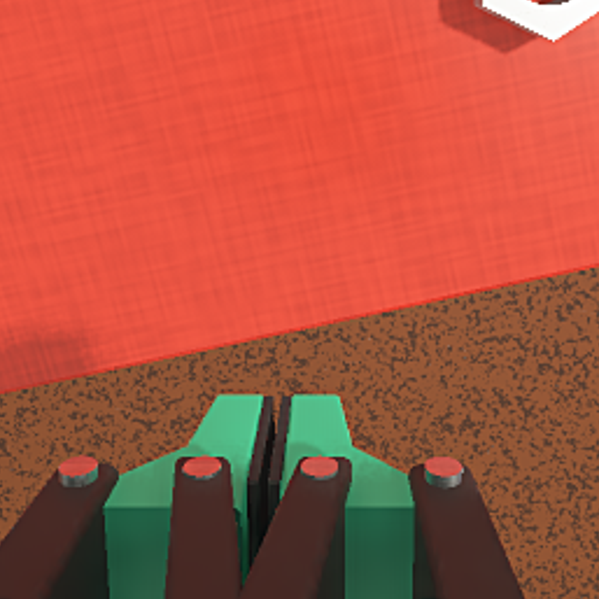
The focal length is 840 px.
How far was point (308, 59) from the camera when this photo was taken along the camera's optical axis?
25.1 cm

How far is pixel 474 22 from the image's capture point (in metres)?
0.24

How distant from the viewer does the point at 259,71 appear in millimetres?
253

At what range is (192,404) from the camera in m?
1.16

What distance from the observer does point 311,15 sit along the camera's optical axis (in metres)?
0.25

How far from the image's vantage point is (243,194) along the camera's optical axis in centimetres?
26.7

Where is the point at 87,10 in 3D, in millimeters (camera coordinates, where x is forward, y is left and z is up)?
(250, 65, 88)

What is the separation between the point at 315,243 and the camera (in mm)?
271

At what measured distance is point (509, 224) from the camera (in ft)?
0.87

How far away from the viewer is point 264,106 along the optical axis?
0.26 meters
